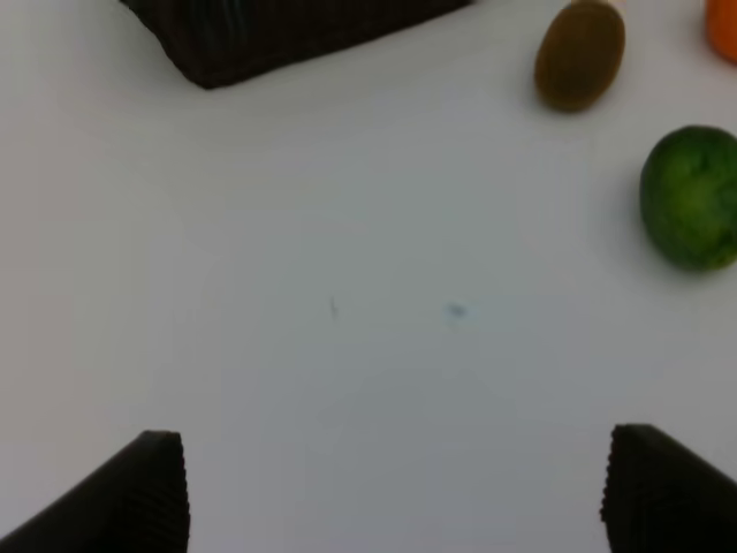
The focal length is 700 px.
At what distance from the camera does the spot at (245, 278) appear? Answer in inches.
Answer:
16.6
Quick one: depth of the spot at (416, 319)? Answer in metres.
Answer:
0.403
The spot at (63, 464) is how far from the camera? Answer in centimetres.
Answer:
36.3
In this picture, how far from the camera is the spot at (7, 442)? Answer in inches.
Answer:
14.6
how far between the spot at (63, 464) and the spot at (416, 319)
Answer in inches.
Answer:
7.9
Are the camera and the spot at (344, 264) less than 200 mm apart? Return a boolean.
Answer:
False
